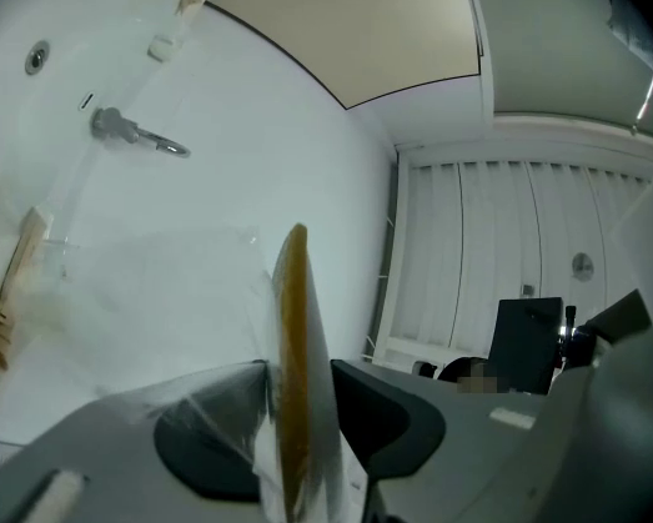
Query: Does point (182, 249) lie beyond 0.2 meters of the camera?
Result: yes
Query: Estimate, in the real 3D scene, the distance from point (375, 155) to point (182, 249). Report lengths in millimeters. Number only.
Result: 1637
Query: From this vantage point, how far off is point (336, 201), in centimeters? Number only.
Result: 107.1
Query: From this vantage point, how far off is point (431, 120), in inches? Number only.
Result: 53.9
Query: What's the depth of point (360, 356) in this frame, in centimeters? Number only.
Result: 151.2
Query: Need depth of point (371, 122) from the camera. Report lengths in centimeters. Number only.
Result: 146.8
